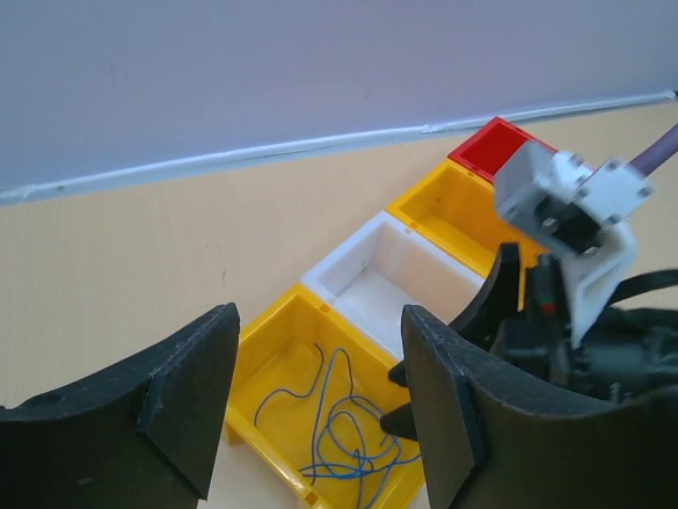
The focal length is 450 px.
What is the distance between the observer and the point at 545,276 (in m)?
0.214

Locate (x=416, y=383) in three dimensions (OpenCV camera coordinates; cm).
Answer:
(2.2, 3.6, 12.5)

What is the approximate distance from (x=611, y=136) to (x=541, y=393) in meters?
0.787

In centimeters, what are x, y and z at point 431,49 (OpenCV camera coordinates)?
(11.9, -26.4, 58.7)

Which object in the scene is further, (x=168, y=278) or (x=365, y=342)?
(x=168, y=278)

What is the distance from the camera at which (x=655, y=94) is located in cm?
83.1

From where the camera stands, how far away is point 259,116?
0.572 meters

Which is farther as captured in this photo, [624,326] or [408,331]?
[624,326]

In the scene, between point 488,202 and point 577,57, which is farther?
point 577,57

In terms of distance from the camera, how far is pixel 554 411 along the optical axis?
64 millimetres

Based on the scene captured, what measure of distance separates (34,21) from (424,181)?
39.7cm

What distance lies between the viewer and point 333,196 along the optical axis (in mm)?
562

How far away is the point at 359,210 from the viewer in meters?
0.552

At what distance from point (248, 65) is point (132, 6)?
0.129m

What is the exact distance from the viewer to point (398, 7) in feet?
1.727

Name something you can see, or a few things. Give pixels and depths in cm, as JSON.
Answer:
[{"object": "yellow plastic bin", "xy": [282, 349], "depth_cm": 42.0}]

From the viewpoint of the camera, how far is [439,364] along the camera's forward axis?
95 mm

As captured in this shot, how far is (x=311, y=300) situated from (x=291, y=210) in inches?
7.59
